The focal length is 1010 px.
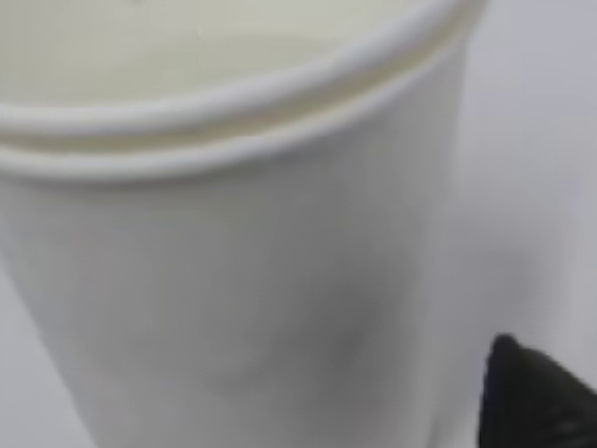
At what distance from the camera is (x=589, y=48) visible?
26.6cm

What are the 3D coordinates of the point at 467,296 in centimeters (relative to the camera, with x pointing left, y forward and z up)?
(-3.2, 19.8, -1.4)

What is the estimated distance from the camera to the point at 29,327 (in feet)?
0.668

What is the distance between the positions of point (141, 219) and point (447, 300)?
0.106m

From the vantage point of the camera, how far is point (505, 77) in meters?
0.260

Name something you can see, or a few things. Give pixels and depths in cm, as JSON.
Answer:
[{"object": "cup", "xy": [201, 259], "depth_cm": 10.8}]

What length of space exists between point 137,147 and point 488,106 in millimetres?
165

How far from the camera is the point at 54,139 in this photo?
9.9cm

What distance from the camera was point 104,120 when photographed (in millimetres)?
97

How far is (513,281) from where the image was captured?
20.0 centimetres

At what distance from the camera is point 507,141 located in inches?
9.35

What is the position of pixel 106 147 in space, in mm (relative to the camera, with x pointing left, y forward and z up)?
(19, 98, 8)

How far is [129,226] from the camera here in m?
0.104
